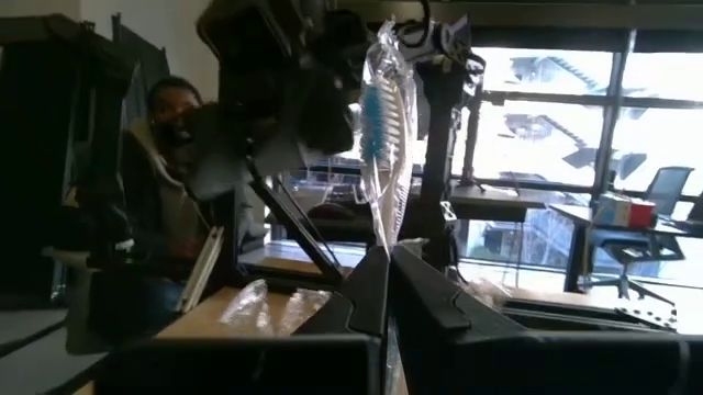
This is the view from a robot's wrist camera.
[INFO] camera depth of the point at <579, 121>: 3.16 meters
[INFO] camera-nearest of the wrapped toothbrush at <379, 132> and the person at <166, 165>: The wrapped toothbrush
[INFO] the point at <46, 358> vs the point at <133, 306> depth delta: 0.53 meters
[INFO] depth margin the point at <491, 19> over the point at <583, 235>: 0.74 meters
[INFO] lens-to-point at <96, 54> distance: 0.60 meters
